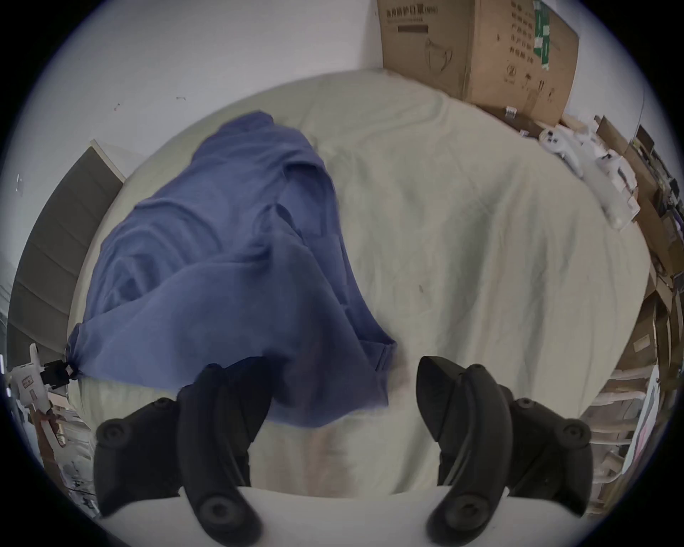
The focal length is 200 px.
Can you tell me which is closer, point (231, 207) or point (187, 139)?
point (231, 207)

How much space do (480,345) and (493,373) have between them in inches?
0.97

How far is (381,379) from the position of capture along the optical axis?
0.119 m

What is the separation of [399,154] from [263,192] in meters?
0.187

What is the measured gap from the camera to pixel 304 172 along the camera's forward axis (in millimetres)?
246

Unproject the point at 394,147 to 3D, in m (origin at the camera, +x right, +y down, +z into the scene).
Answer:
(0.068, -0.163, 0.224)

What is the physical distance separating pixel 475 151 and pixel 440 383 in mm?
297

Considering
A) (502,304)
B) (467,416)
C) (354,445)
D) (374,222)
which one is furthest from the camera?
(374,222)

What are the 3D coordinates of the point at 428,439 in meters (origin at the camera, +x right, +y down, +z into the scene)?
(0.056, 0.107, 0.094)

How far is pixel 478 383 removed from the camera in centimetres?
6.7

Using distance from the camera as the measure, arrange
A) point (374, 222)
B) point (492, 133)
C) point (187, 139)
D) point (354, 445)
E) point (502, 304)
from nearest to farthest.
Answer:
point (354, 445), point (502, 304), point (374, 222), point (492, 133), point (187, 139)

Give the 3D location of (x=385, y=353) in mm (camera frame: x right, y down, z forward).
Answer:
(29, 52, 124)

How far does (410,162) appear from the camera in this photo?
0.678 ft

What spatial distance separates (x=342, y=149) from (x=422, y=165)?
0.105 meters

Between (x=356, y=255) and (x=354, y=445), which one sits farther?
(x=356, y=255)

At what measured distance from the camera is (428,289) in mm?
140

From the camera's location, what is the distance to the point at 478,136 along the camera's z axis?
0.232 meters

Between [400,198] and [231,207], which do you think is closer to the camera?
[400,198]

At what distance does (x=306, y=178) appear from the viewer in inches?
9.49

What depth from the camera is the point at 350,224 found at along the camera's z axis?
0.574 ft

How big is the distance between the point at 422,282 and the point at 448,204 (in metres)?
0.092

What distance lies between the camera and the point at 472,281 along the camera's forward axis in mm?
136

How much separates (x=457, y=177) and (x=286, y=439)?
11.55 inches
